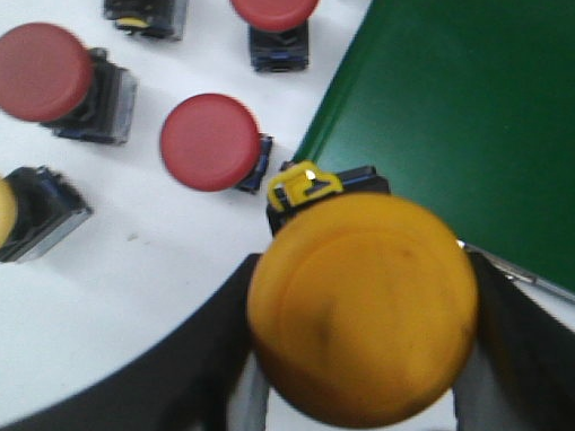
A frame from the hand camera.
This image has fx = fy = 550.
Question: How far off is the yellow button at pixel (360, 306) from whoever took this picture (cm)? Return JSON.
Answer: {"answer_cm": 9.1}

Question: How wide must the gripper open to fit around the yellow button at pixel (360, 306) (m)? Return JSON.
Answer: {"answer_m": 0.040}

